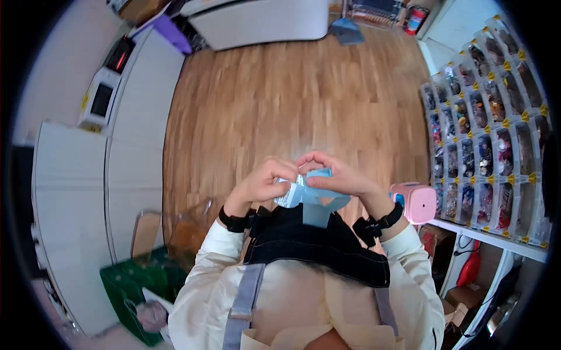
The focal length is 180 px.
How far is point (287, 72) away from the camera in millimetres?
1323

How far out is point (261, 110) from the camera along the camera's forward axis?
1.37 metres

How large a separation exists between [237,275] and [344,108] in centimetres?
135.3

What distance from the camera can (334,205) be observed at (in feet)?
1.05

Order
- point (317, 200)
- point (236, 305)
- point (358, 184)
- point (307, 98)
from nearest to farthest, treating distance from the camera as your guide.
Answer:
point (236, 305)
point (358, 184)
point (317, 200)
point (307, 98)

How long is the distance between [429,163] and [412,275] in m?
1.31

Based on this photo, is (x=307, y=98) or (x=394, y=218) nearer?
(x=394, y=218)

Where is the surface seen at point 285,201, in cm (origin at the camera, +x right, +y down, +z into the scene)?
(0.2, 4.1, 29.5)

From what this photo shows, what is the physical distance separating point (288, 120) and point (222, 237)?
1157 millimetres

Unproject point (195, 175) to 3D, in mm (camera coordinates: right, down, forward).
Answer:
(-769, -6, 1436)

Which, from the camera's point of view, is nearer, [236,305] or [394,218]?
[236,305]

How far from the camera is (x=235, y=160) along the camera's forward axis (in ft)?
4.56

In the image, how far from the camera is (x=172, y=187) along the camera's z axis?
4.777 feet

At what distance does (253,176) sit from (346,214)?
1.09 m

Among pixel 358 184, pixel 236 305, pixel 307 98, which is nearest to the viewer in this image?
pixel 236 305

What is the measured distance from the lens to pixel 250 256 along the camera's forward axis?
24.9cm

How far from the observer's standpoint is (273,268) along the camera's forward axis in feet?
0.72

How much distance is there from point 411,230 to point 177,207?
170.5 centimetres

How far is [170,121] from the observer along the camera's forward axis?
148.6cm

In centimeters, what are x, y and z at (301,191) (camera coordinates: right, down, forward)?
(2.9, 2.3, 28.8)

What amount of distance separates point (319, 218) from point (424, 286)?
0.773ft

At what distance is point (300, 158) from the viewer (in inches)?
12.60

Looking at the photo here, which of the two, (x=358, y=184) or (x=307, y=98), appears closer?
(x=358, y=184)
